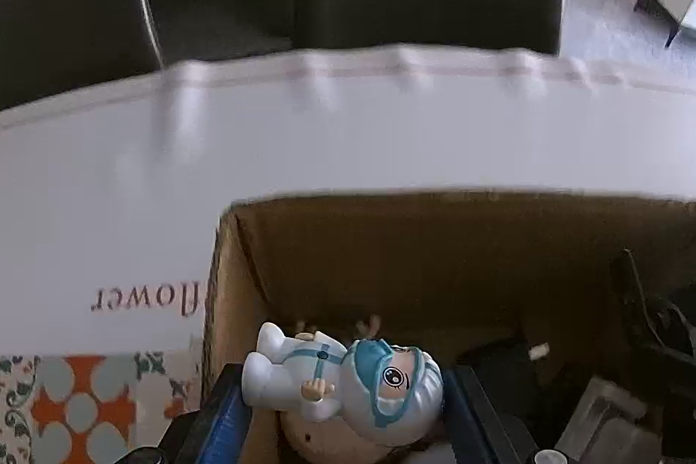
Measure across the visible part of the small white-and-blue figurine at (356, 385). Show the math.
True span: about 5.0 cm
Opposite edges: (247, 357), (441, 407)
Span in pixels = sqrt((441 - 247)^2 + (407 - 357)^2) = 200 px
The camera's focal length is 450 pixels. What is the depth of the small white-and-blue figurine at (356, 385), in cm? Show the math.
Depth = focal length * true span / span in pixels = 450 * 5.0 / 200 = 11.2 cm
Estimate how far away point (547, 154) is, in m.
0.378
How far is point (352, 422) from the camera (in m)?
0.108
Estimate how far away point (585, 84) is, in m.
0.430
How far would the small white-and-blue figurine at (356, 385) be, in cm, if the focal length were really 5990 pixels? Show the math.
Depth = focal length * true span / span in pixels = 5990 * 5.0 / 200 = 149.8 cm
